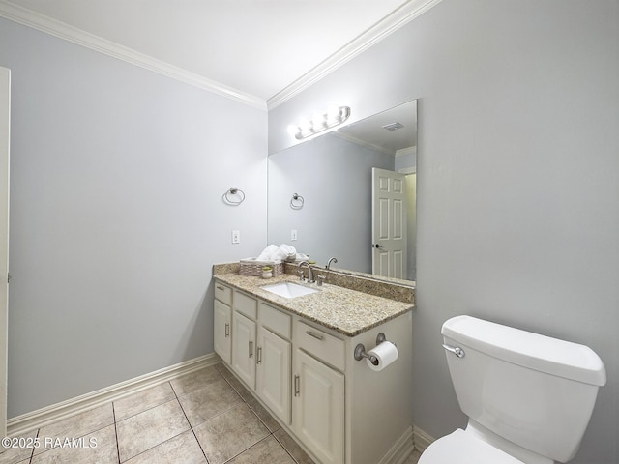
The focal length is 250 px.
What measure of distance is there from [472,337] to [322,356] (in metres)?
0.63

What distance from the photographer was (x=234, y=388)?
1.88 metres

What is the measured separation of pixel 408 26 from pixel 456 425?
217 cm

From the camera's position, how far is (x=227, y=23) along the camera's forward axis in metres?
1.54

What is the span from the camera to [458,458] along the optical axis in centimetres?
86

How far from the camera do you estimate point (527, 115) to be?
1058mm

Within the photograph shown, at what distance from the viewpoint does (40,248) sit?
1513 mm

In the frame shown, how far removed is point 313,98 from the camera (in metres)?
2.04

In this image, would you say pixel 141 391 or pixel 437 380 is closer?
pixel 437 380

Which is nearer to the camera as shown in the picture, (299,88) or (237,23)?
(237,23)

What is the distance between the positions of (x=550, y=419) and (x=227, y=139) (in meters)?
2.56

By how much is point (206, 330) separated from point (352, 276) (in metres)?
1.38

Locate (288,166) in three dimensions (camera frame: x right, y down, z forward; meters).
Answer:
(-0.19, -0.61, 2.35)

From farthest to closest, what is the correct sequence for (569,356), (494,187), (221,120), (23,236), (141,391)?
(221,120) > (141,391) > (23,236) > (494,187) > (569,356)

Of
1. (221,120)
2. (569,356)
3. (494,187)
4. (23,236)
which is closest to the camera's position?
(569,356)

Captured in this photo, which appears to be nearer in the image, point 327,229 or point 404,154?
point 404,154

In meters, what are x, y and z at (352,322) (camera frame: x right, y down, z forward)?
(0.19, 0.41, 1.13)

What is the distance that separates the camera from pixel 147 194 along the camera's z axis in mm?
1870

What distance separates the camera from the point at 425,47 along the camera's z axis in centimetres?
136

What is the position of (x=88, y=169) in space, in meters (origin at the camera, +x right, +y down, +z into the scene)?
(-1.45, -0.41, 1.65)

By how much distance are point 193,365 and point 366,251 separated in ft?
5.62

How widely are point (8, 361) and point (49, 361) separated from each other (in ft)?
0.58

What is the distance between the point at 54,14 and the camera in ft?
4.83
